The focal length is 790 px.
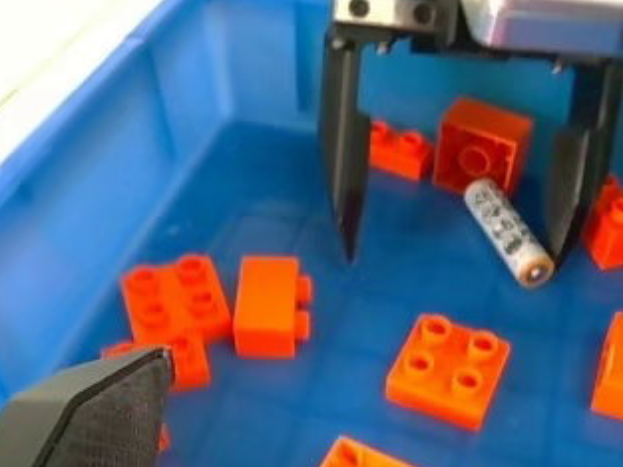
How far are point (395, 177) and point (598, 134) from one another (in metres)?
0.082

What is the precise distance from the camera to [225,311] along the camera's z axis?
9.49 inches

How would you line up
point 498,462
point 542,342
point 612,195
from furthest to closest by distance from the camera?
point 612,195, point 542,342, point 498,462

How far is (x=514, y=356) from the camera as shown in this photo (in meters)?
0.237

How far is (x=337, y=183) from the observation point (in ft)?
0.818

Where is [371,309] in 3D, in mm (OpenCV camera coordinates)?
(20, 25, 253)

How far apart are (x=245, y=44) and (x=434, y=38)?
0.104 m

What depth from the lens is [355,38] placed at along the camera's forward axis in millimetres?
235

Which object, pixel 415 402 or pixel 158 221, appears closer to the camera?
pixel 415 402

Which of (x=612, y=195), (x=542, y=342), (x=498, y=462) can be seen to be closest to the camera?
(x=498, y=462)

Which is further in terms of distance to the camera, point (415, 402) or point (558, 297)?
point (558, 297)

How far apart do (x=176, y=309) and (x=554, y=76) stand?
6.17 inches

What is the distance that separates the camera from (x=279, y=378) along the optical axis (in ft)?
0.764

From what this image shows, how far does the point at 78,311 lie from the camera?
0.248 metres

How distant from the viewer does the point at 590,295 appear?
0.841ft

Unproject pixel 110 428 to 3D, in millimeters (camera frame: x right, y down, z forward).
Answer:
(-20, 20, 80)

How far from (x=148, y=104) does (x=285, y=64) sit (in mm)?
62

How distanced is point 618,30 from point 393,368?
0.352ft

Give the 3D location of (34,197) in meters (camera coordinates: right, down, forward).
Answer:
(-0.076, -0.009, 0.224)

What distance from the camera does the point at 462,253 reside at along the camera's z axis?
272 millimetres

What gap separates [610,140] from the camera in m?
0.250

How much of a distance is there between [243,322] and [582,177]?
11.7 centimetres

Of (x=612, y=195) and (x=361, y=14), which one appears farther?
(x=612, y=195)
